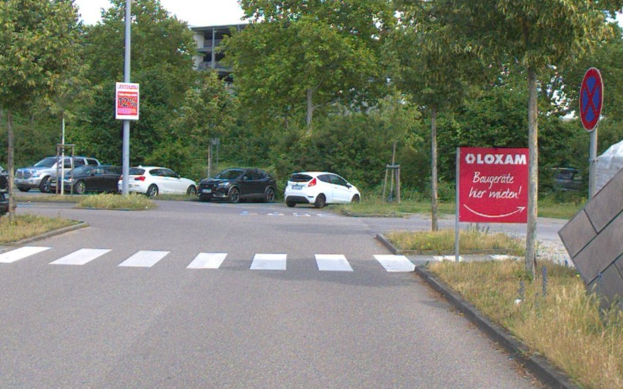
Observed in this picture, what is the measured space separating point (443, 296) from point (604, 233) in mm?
3406

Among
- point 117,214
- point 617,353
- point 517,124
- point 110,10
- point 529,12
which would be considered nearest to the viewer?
point 617,353

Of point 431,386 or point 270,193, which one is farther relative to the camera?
point 270,193

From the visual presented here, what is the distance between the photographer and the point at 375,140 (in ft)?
159

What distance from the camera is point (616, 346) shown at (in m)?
6.72

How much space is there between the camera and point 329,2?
5733 centimetres

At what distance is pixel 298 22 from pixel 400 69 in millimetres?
38233

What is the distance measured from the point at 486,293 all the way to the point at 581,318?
117 inches

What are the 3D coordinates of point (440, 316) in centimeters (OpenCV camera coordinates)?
(132, 119, 982)

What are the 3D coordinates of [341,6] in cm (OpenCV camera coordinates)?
(178, -1073, 5710)

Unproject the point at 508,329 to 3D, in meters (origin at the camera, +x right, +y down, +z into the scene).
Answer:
(1.74, 1.14, 8.49)

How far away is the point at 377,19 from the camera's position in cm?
5711

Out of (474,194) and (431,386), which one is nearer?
(431,386)

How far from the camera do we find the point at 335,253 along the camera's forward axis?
16.5 metres

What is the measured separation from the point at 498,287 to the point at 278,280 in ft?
10.4

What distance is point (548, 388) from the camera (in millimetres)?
6685

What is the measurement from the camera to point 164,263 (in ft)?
47.6

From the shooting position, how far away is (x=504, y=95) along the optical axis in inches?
1796

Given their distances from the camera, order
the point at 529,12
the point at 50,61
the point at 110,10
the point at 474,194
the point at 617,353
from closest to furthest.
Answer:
the point at 617,353 < the point at 529,12 < the point at 474,194 < the point at 50,61 < the point at 110,10

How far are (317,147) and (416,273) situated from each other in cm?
3650

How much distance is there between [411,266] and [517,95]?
102ft

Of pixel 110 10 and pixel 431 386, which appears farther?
pixel 110 10

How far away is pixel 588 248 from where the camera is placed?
27.0ft
